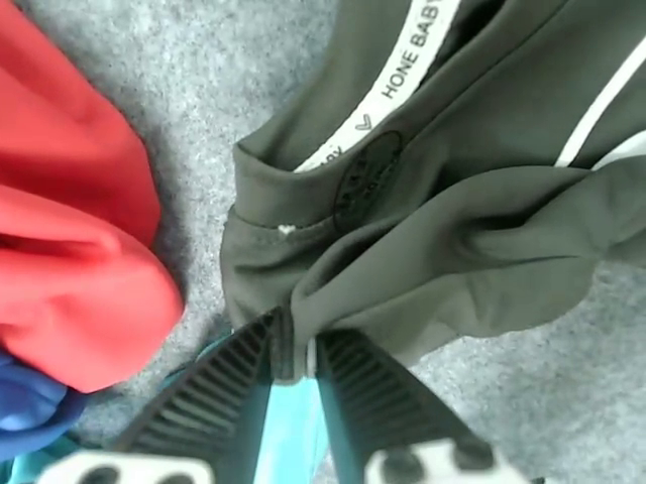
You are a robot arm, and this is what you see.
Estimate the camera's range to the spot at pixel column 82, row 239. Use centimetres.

11.9 centimetres

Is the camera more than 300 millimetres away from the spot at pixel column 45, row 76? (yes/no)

No

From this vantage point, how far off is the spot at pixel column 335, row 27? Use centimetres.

13.8 centimetres

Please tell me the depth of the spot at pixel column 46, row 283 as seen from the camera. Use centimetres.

11.9 centimetres

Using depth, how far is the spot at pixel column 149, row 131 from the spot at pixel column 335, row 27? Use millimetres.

72 millimetres

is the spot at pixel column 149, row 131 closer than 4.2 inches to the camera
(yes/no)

No

